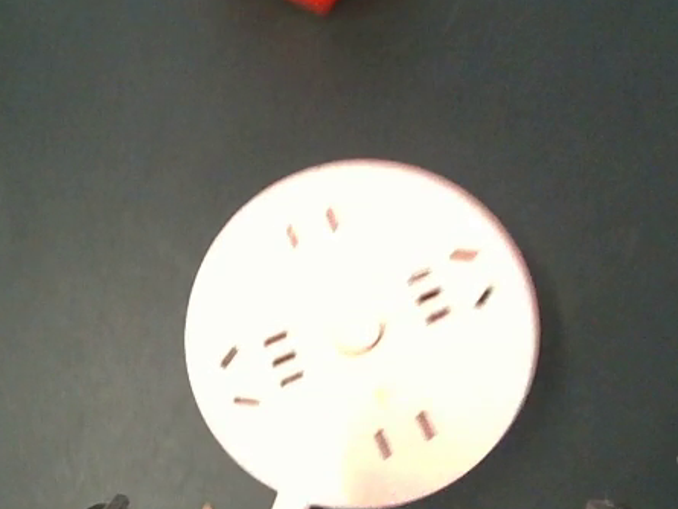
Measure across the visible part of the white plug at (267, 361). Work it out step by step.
Real size ≈ 8.5 cm
Edges: (195, 281), (397, 504)
Apparent size = √((397 - 195)² + (504 - 281)²) = 301 px
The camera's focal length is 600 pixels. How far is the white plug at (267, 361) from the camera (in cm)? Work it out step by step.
Depth = focal length · real size / apparent size = 600 · 8.5 / 301 = 16.9 cm
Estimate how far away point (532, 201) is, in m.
0.204
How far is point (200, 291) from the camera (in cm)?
17.5
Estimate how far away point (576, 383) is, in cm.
19.2
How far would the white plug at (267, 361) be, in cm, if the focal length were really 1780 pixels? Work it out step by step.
Depth = focal length · real size / apparent size = 1780 · 8.5 / 301 = 50.3 cm
